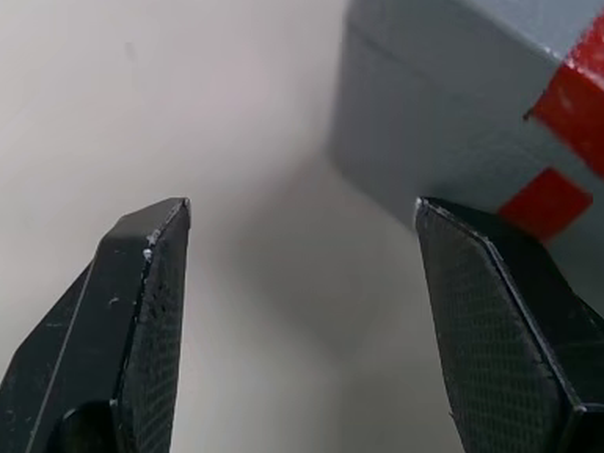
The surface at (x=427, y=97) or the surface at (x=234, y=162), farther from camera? surface at (x=234, y=162)
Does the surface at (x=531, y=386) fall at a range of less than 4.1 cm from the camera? No.
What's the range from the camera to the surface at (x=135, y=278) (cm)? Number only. 6.9
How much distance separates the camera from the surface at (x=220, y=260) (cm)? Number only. 11.0
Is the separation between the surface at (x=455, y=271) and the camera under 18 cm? Yes.
